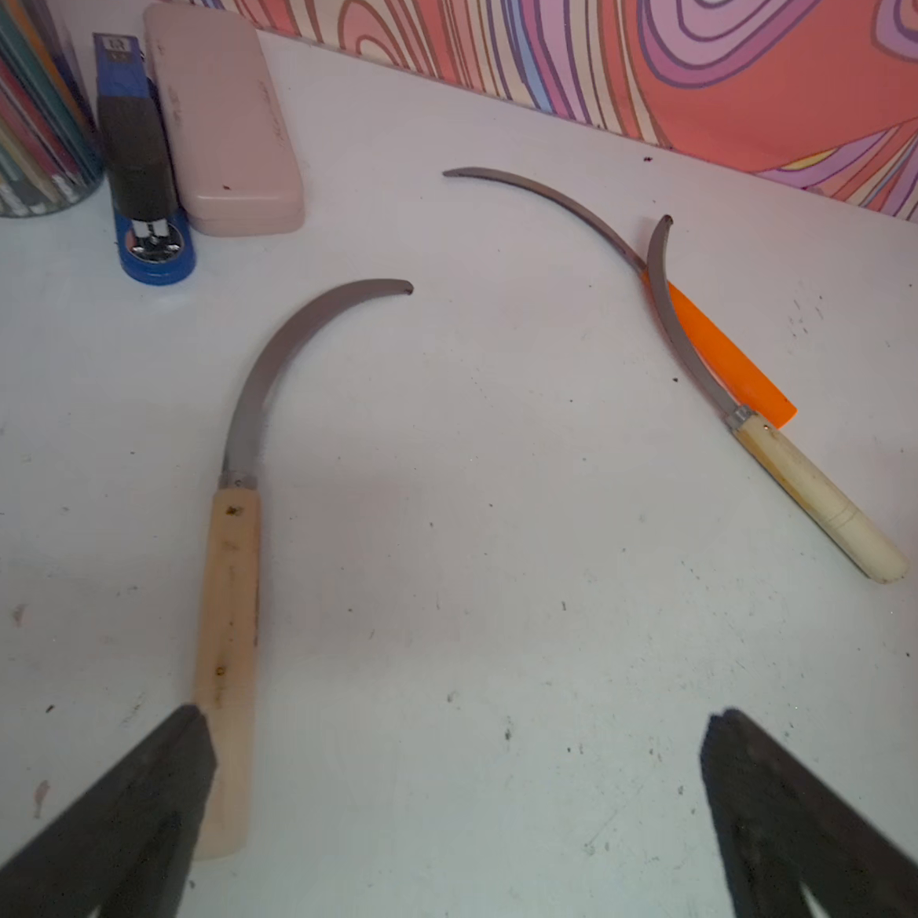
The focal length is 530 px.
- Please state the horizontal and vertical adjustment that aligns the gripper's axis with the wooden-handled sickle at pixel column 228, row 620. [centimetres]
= 8.9 to the left, 6.8 down
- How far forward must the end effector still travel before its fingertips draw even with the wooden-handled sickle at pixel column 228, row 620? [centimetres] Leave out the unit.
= 9.5
